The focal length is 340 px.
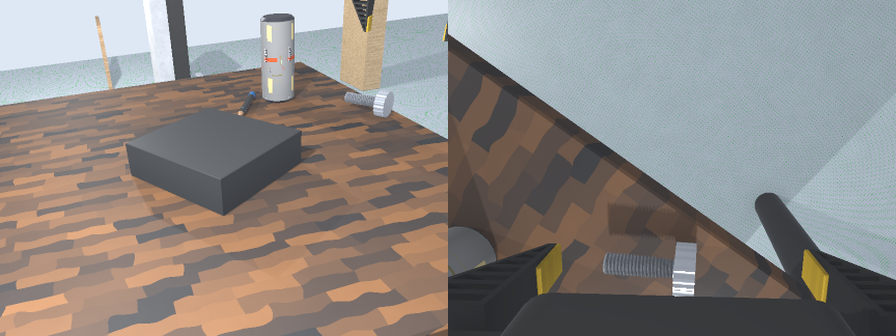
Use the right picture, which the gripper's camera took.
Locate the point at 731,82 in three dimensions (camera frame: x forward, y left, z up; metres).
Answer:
(1.059, -0.185, 0.264)

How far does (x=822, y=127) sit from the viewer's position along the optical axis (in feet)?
3.494

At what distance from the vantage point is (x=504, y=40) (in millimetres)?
1088

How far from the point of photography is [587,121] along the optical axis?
44.14 inches

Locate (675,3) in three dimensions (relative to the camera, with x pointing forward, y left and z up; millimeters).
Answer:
(1024, -12, 494)

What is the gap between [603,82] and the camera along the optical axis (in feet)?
3.577

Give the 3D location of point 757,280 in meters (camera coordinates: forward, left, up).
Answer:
(0.263, -0.067, -0.087)

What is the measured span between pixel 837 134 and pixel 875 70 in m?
0.214

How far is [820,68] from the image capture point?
40.51 inches

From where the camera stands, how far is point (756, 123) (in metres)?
1.079

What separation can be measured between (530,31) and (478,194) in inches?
38.19

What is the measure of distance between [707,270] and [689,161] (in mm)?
864

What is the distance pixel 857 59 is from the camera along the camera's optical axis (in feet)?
3.331

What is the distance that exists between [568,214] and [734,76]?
35.28 inches

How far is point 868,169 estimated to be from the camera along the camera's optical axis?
1.081m

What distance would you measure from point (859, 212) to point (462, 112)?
1171mm

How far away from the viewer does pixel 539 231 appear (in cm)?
26.9

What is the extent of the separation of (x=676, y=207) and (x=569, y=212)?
0.273ft
